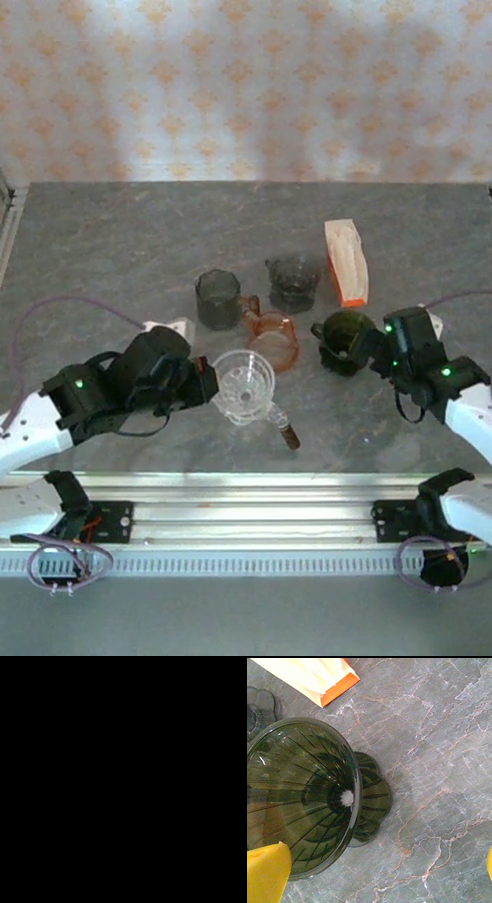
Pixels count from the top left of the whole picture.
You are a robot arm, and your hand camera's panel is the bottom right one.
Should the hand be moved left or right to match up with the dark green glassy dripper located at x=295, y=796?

left

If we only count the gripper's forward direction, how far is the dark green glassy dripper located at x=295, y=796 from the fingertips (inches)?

3.2

